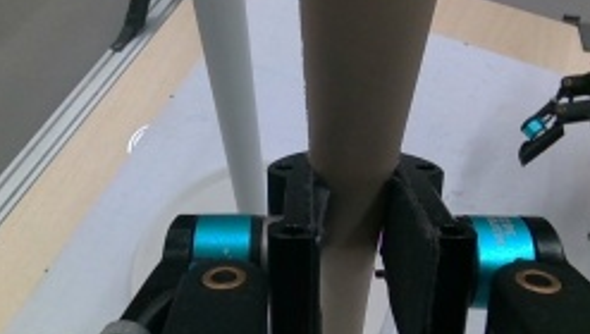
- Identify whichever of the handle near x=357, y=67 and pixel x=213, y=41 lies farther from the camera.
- pixel x=213, y=41
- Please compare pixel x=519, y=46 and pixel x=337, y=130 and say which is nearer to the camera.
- pixel x=337, y=130
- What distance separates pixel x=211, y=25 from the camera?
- 0.190 m
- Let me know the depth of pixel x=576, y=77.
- 0.382 m
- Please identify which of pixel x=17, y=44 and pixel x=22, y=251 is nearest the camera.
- pixel x=22, y=251
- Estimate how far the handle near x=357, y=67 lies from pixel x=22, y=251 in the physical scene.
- 0.454 m
